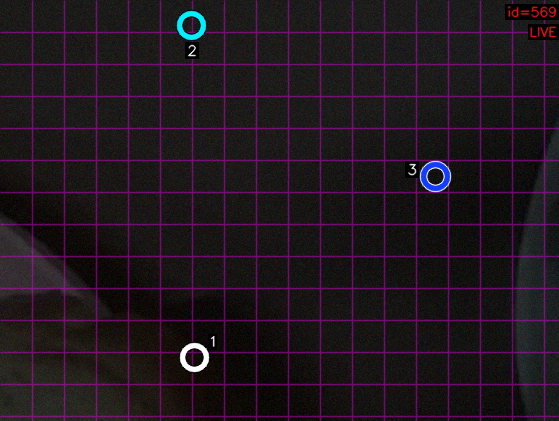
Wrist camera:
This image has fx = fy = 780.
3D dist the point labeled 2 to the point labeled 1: 7.9 centimeters.
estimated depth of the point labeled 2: 18.7 centimeters.
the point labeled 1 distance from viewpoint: 15.5 centimeters.
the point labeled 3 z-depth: 17.2 centimeters.
